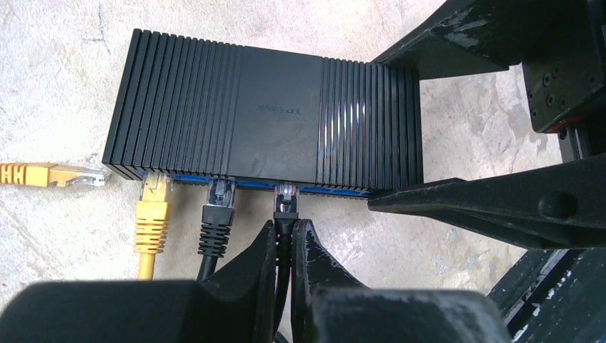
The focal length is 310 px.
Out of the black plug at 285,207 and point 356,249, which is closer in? the black plug at 285,207
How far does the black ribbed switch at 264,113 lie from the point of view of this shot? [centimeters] 13.8 centimeters
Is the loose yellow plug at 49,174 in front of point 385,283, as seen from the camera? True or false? true
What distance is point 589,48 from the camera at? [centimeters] 11.2 centimeters
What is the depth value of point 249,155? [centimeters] 13.2 centimeters
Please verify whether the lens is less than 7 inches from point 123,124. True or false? true
